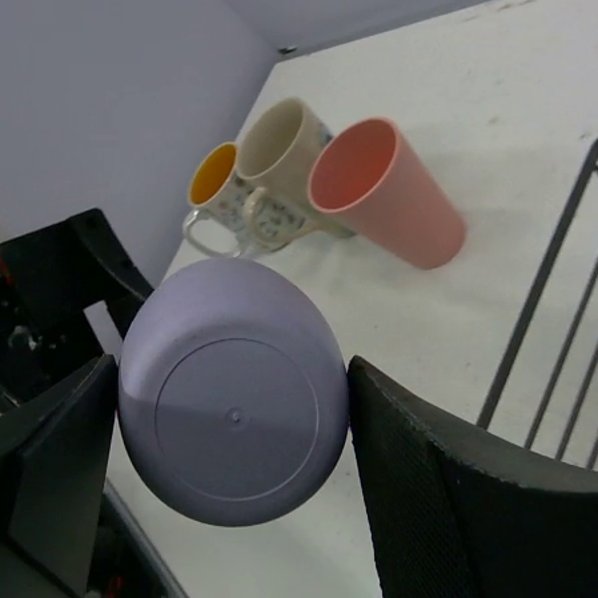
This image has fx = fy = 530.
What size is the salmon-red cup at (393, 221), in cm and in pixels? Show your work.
Actual span: about 13.8 cm
Edge pixels: (335, 138), (427, 268)
Span in pixels = sqrt((427 - 335)^2 + (268 - 138)^2) = 159 px
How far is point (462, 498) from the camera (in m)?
0.07
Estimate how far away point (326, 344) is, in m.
0.12
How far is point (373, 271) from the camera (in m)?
0.51
